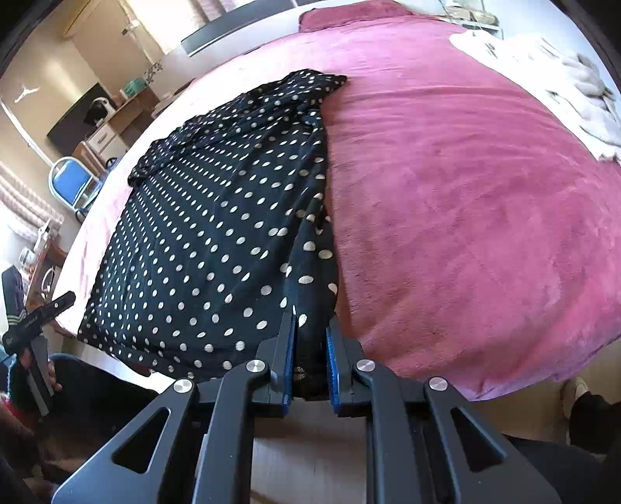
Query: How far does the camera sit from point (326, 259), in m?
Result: The camera is 0.143 m from point (326, 259).
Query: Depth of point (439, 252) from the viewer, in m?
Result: Maybe 0.126 m.
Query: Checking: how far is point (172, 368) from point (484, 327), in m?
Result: Just about 0.217 m.
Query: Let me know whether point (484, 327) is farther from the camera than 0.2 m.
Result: no
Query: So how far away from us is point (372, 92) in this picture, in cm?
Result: I'd estimate 23.3 cm.
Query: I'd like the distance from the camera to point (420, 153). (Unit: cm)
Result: Close to 16.5 cm.
